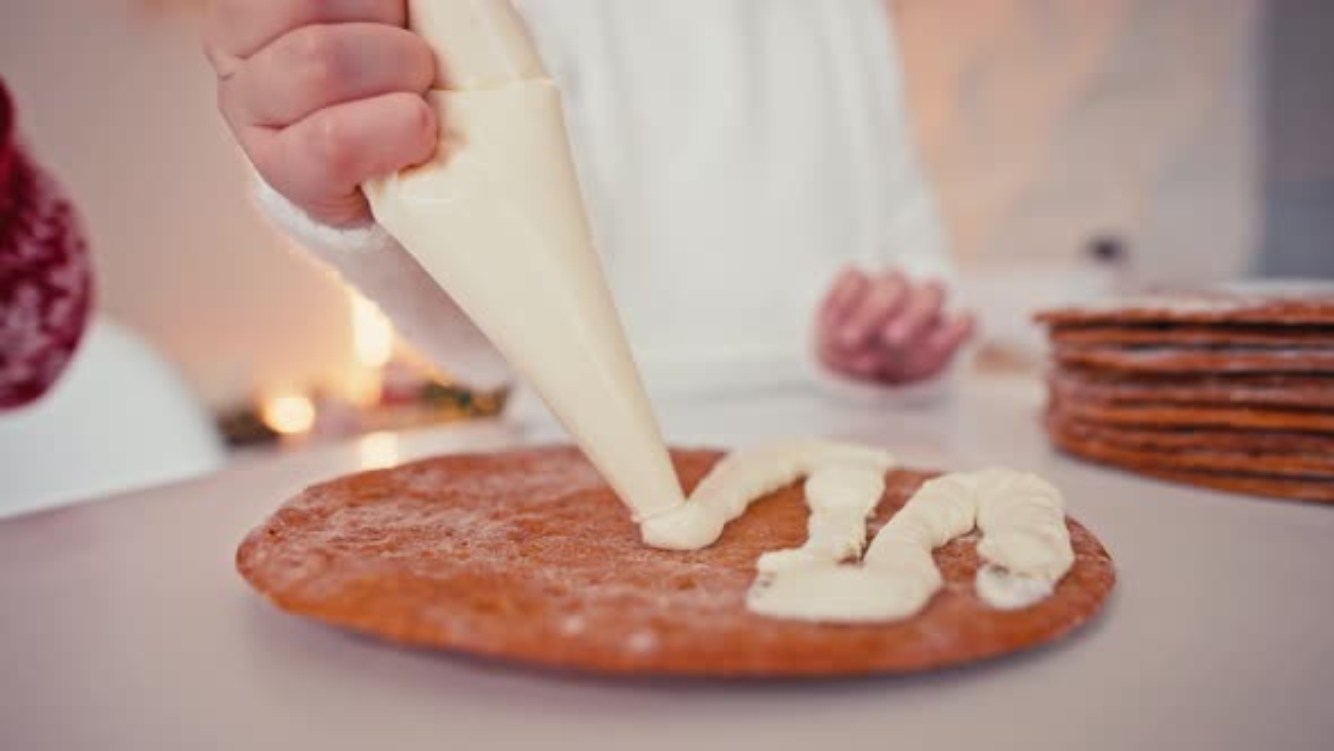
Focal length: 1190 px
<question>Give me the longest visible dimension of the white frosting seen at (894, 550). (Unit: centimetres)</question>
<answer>10.5 cm</answer>
